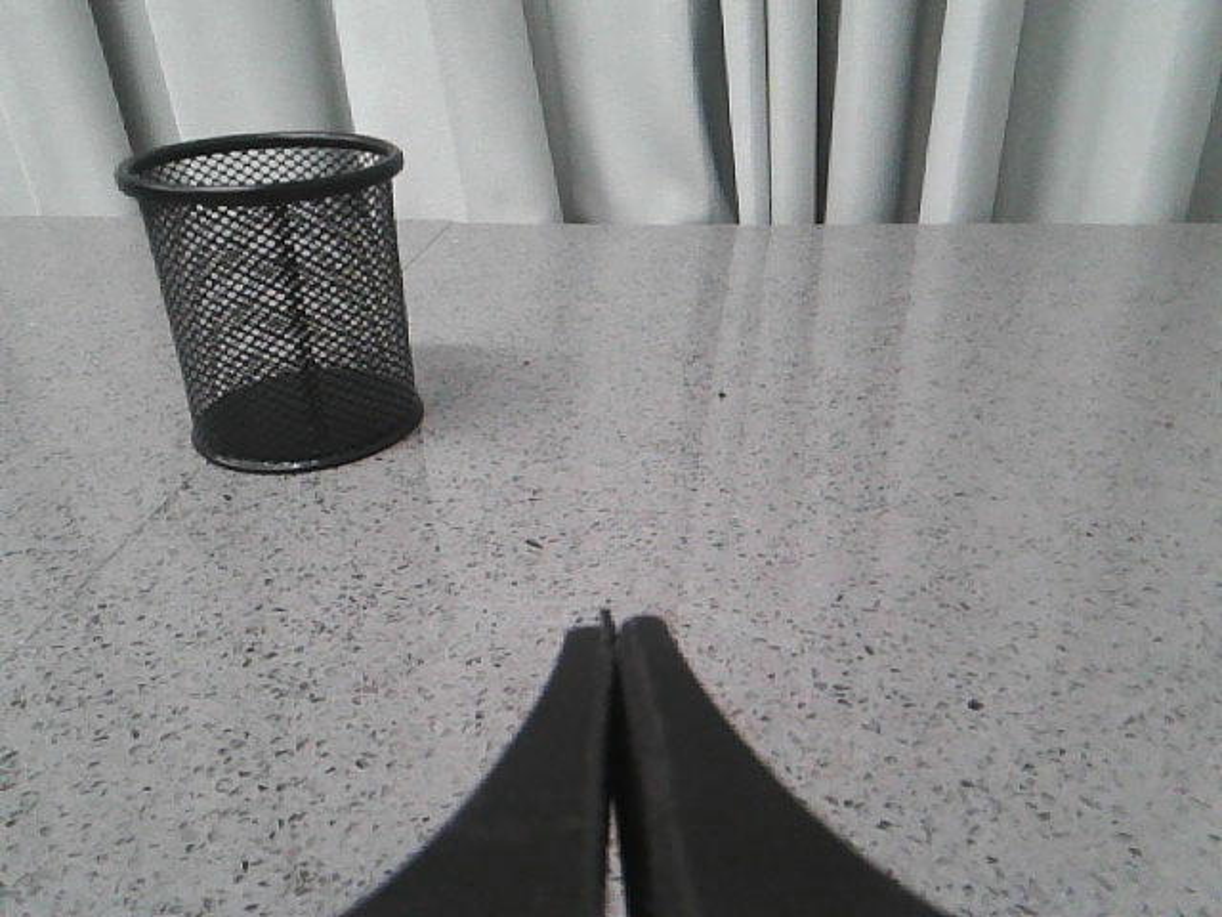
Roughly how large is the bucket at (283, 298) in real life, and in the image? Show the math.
Actual size ≈ 12.8 cm
Edges: (257, 135), (283, 472)
Size in the image = sqrt((283 - 257)^2 + (472 - 135)^2) = 338 px
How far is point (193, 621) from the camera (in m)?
0.250
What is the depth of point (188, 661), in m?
0.236
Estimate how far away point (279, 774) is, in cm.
20.3
